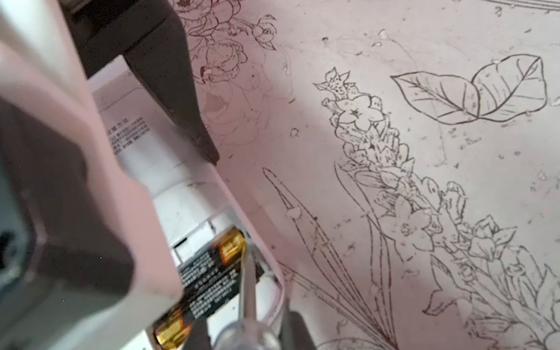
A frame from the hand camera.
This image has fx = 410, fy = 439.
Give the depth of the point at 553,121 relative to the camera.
Seen from the camera, the point at 553,121 lies at a depth of 18.4 cm.
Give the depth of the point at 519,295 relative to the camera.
Seen from the camera, the point at 519,295 lies at a depth of 16.2 cm.
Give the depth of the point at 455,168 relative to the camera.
Seen from the camera, the point at 455,168 lies at a depth of 18.1 cm.
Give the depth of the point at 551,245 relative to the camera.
Seen from the camera, the point at 551,245 lies at a depth of 16.7 cm.
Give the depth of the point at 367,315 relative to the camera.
Seen from the camera, the point at 367,315 lies at a depth of 16.5 cm.
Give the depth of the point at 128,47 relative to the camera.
Seen from the camera, the point at 128,47 lies at a depth of 12.0 cm.
